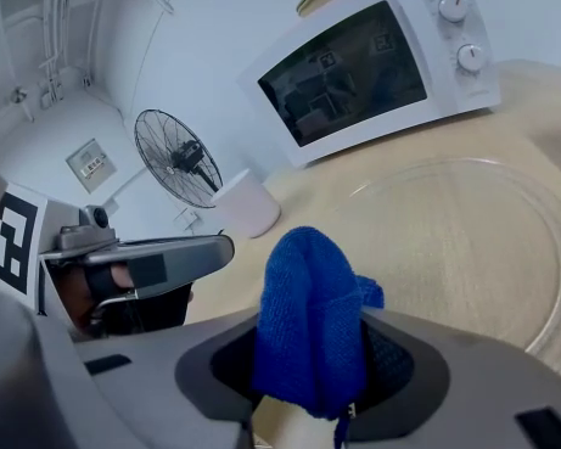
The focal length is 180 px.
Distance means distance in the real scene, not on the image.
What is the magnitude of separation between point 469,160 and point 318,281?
0.741 feet

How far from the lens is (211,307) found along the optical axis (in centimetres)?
25.3

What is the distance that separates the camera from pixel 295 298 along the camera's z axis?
80 millimetres

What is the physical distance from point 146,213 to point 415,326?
300.0cm

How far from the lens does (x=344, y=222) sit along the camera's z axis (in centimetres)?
20.5

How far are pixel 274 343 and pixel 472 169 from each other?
23.9 cm

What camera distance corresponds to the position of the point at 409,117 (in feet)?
0.761

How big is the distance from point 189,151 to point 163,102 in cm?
91.6

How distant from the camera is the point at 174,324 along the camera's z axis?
149mm

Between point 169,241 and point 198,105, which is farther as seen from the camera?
point 198,105

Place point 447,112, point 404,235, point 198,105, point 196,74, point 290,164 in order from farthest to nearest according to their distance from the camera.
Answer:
point 198,105, point 196,74, point 290,164, point 447,112, point 404,235

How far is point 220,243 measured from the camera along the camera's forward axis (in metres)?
0.143

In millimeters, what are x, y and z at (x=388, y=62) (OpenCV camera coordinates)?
(154, -249, 191)

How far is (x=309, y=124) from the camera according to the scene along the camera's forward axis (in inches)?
13.38

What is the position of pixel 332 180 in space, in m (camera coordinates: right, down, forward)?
(0.088, -0.076, 0.300)

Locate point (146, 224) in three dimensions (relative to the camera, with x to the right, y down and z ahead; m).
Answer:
(-1.860, 0.011, 2.349)

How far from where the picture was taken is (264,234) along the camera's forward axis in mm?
311

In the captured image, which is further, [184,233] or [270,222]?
[184,233]

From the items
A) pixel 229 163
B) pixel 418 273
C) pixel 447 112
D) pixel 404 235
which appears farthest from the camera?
pixel 229 163

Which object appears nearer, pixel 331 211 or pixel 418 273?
pixel 418 273

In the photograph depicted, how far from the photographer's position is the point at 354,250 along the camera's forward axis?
0.167m

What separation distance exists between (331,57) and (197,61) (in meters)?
1.371
